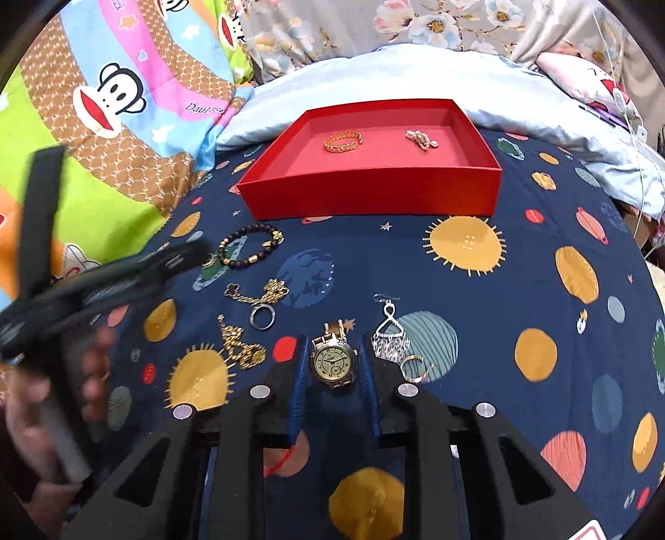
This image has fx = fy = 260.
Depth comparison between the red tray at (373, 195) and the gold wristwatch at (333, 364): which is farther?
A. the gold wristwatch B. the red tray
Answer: B.
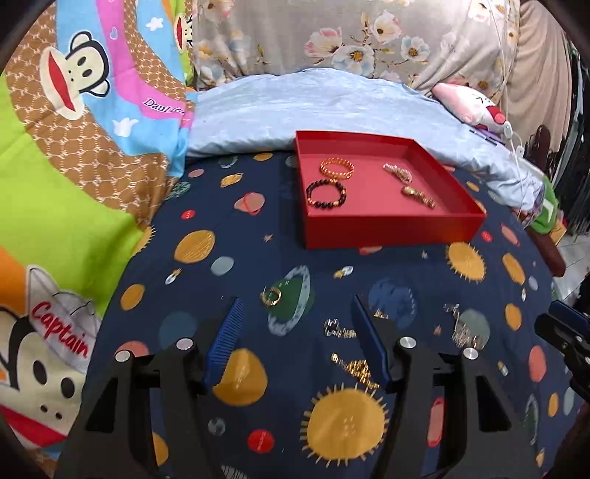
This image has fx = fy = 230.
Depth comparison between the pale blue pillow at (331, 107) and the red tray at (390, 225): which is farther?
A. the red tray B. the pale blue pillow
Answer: B.
